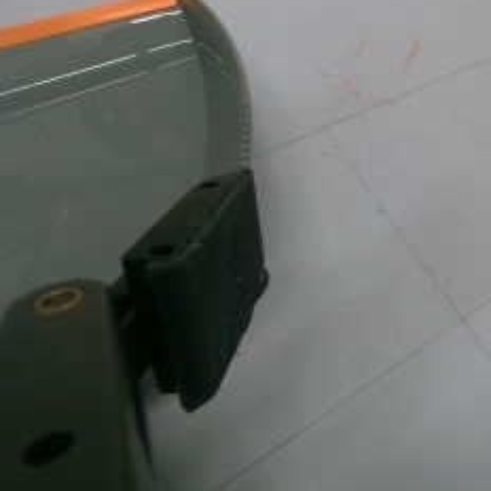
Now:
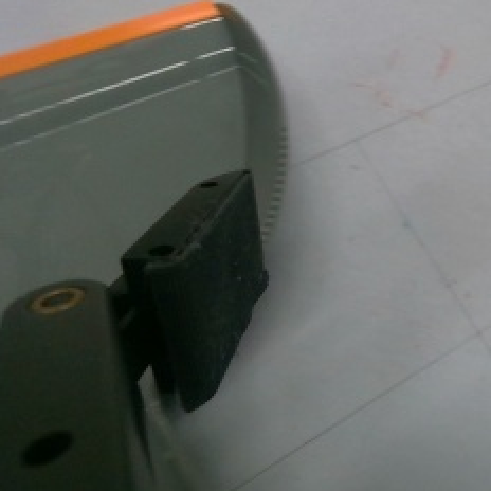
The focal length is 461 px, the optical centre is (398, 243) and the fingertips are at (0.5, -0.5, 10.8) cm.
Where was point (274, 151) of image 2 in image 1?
[237, 138]
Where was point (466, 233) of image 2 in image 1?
[444, 218]
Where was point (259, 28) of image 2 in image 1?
[223, 19]
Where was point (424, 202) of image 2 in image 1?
[398, 187]
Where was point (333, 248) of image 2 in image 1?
[304, 237]
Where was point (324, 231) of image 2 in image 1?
[295, 220]
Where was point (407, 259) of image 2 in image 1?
[383, 246]
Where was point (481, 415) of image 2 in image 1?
[470, 405]
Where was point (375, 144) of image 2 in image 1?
[345, 132]
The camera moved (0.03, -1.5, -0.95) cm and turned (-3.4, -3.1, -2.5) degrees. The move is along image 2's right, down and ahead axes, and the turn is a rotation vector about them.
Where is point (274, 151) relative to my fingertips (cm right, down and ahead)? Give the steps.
In image 1: (237, 138)
Lens distortion: small
Corrected for the turn = (237, 138) rotated by (3.4, 3.1, 2.5) degrees = (267, 104)
Disparity in y = 104 − 151 = -47 px
Pixels from centre = 104 − 243 = -139 px
Depth = (focal length × move down − pixels from centre × move ahead) / disparity = (461 × (-1.5) − (-139) × (-0.95)) / (-47) = (-691.5 − 132.05) / (-47) = -823.55 / (-47) = 17.5 cm
Right of the camera = (x − centre x) × depth / focal length = (274 − 398) × 17.5 / 461 = -4.7 cm
Down from the camera = (y − centre y) × depth / focal length = (151 − 243) × 17.5 / 461 = -3.5 cm
Offset = (right, down, depth) − fingertips = (-4.7, -3.5, 17.5) − (0.5, -0.5, 10.8) = (-5.2, -3.0, 6.7) cm
Would the fingertips close on that exact spot? no
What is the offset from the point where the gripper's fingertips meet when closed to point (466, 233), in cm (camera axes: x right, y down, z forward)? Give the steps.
In image 1: (444, 218)
Lens distortion: small
Corrected for the turn = (444, 218) rotated by (3.4, 3.1, 2.5) degrees = (471, 193)
Disparity in y = 193 − 233 = -40 px
Pixels from centre = 193 − 243 = -50 px
Depth = (focal length × move down − pixels from centre × move ahead) / disparity = (461 × (-1.5) − (-50) × (-0.95)) / (-40) = (-691.5 − 47.5) / (-40) = -739 / (-40) = 18.5 cm
Right of the camera = (x − centre x) × depth / focal length = (466 − 398) × 18.5 / 461 = 2.7 cm
Down from the camera = (y − centre y) × depth / focal length = (233 − 243) × 18.5 / 461 = -0.4 cm
Offset = (right, down, depth) − fingertips = (2.7, -0.4, 18.5) − (0.5, -0.5, 10.8) = (2.2, 0.1, 7.7) cm
Would the fingertips close on that exact spot? no
